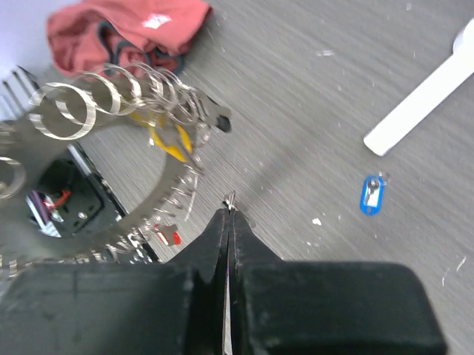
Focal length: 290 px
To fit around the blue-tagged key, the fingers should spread 2.3 centimeters.
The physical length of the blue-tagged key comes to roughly 4.9 centimeters.
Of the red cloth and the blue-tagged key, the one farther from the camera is the red cloth.
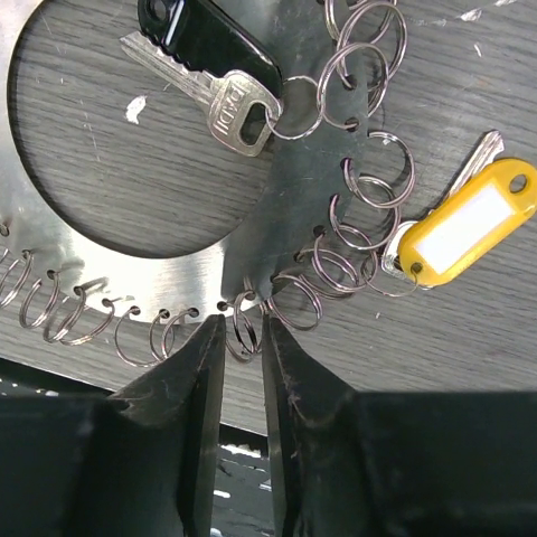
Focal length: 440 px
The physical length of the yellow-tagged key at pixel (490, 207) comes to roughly 4.9 centimeters.
